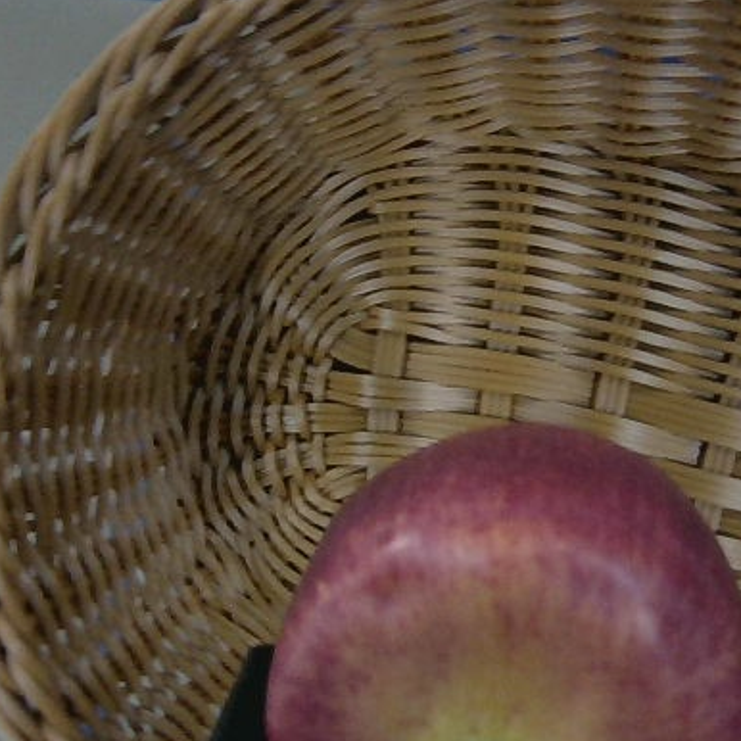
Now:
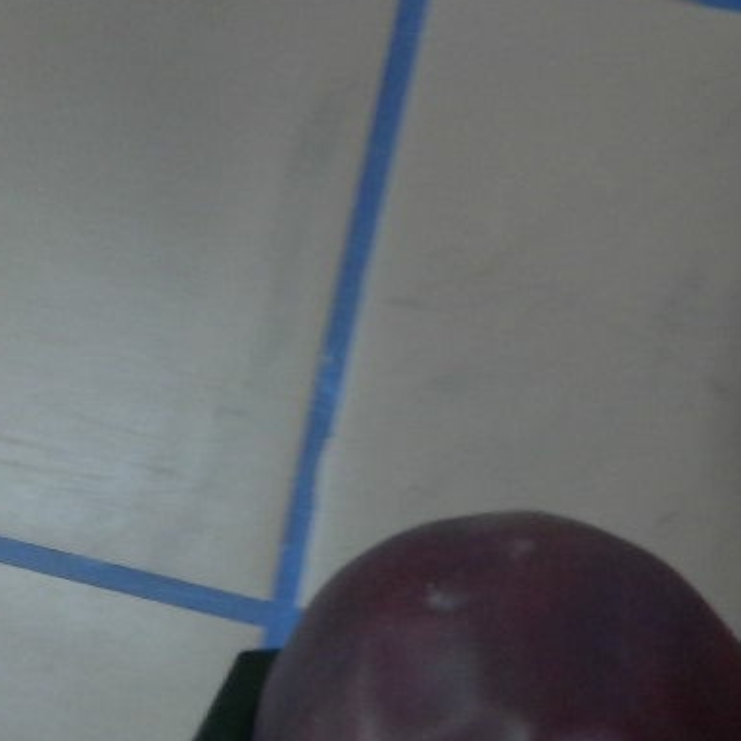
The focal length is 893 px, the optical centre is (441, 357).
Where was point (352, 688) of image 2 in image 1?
moved
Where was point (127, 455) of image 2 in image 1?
out of view
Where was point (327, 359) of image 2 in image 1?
out of view
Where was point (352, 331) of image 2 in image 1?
out of view
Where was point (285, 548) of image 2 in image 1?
out of view
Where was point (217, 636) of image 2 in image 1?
out of view
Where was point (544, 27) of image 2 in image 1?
out of view
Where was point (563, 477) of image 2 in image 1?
out of view
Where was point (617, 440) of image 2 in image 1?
out of view
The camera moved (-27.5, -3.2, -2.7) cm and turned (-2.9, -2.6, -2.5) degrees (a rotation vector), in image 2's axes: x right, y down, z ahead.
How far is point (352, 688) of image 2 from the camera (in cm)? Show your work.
Match in image 1: it moved, so can't triangulate
Depth ≈ 12.2 cm
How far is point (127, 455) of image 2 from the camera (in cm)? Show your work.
Match in image 1: out of view, so can't triangulate
Depth ≈ 32.1 cm
